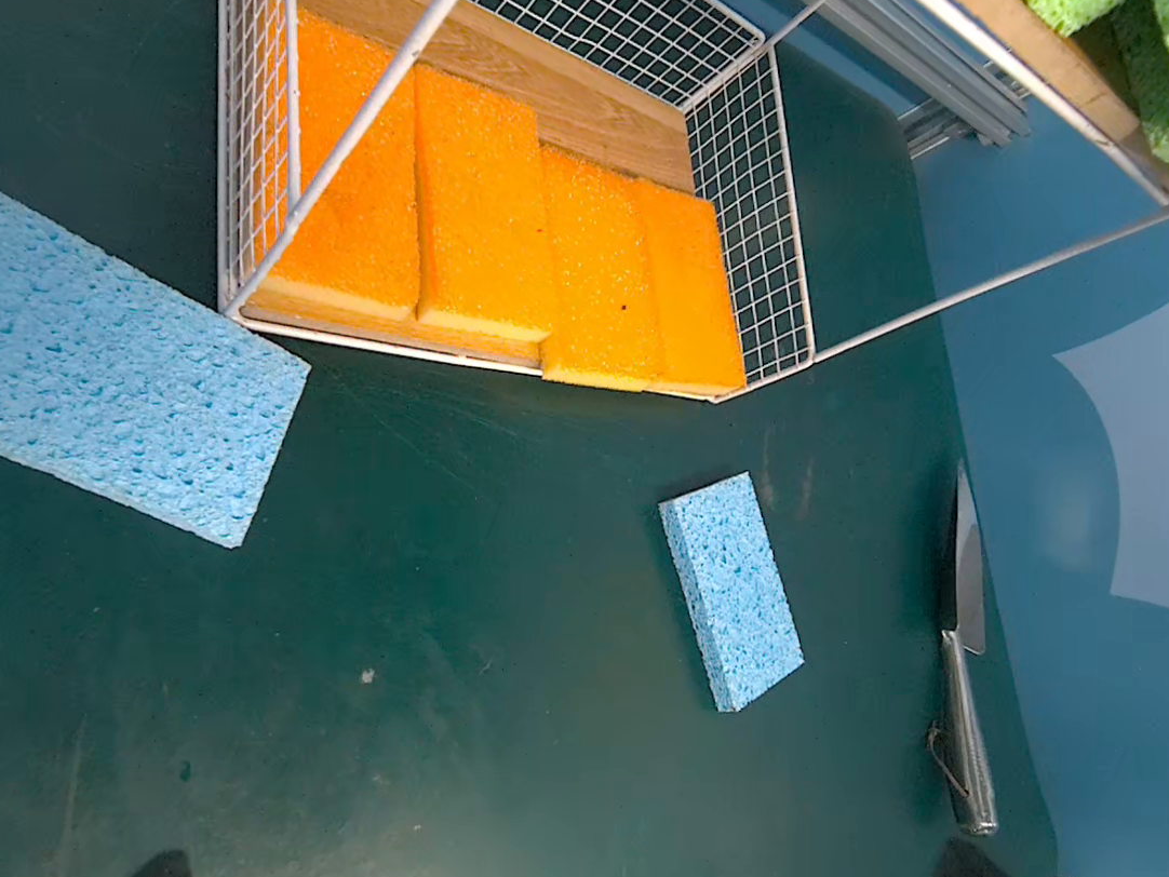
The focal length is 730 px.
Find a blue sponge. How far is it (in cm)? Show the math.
Position in the image: (35, 353)
Opposite edges: (38, 468), (144, 276)
Apparent size = √((144 − 38)² + (468 − 276)²) = 219 px
Real size ≈ 7.0 cm
Distance = focal length × real size ÷ apparent size = 730 × 7.0 ÷ 219 = 23.3 cm
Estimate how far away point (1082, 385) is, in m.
0.660
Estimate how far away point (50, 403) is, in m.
0.237
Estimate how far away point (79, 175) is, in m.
0.268
